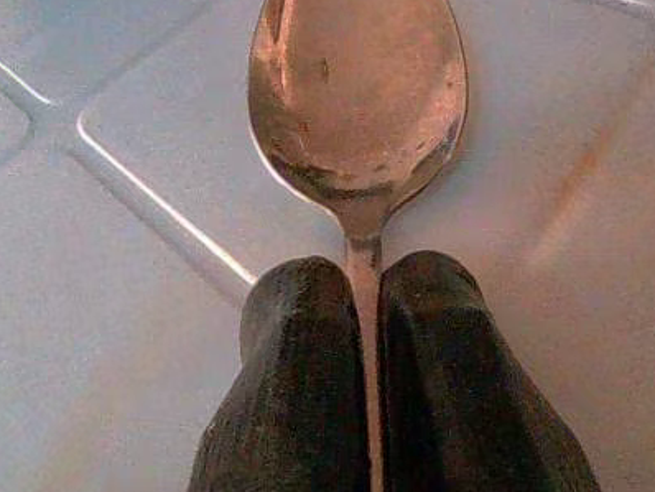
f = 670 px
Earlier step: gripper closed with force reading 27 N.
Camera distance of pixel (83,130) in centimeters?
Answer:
about 14.7 cm
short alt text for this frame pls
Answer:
Spoon held between two dark gripper fingers
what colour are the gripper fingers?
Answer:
The gripper fingers are black.
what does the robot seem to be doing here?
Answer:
It seems to be gripping a spoon by its handle, either picking it up or putting it down.
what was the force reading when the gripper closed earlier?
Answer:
27 N
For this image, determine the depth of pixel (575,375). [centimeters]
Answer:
about 9.9 cm
